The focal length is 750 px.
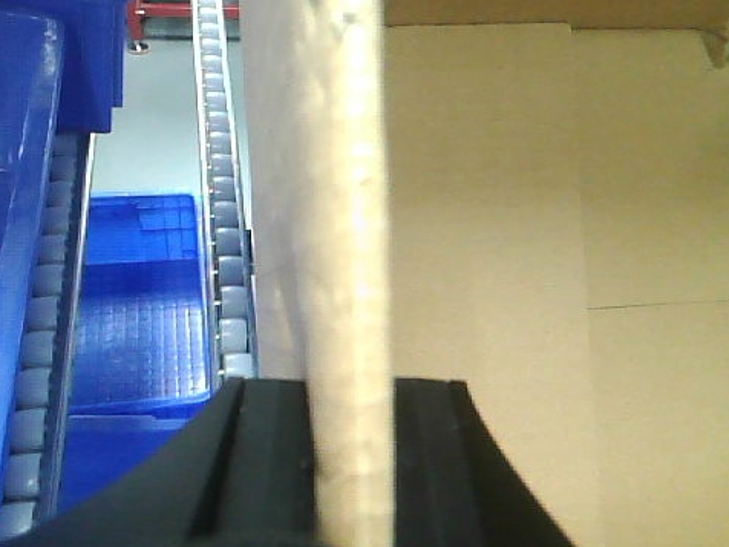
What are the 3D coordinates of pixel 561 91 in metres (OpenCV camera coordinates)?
(0.087, -0.081, 0.340)

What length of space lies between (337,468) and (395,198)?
23.8 centimetres

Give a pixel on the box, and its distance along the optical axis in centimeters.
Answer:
(624, 311), 36.0 centimeters

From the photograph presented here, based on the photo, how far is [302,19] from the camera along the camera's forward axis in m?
0.10

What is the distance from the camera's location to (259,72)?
14.6cm

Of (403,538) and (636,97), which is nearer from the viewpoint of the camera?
(403,538)

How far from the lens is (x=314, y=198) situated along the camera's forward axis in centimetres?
10.0

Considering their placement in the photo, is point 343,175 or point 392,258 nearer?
point 343,175

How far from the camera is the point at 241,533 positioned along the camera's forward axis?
8.3 centimetres

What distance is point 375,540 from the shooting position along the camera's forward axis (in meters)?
0.09

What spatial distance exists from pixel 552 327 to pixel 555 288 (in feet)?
0.06

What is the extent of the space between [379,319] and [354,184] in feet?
0.06

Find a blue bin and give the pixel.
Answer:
[134,296]

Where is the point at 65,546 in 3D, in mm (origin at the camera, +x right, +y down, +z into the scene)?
(-29, 26, 73)

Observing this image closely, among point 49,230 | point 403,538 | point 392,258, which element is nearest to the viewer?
point 403,538

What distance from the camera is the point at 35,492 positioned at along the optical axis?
470mm

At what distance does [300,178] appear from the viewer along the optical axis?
0.346ft

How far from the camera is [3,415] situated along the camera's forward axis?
38.2 centimetres
